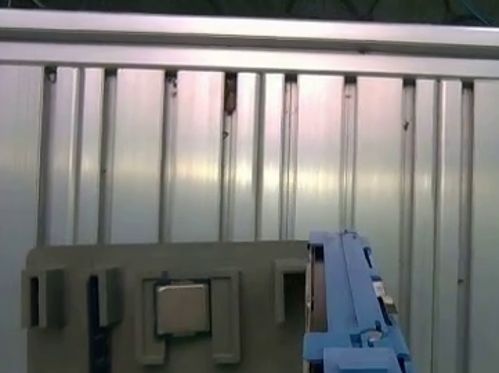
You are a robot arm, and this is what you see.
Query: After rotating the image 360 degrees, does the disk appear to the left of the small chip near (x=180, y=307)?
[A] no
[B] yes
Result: A
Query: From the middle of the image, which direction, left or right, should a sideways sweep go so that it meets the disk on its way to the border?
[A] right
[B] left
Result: A
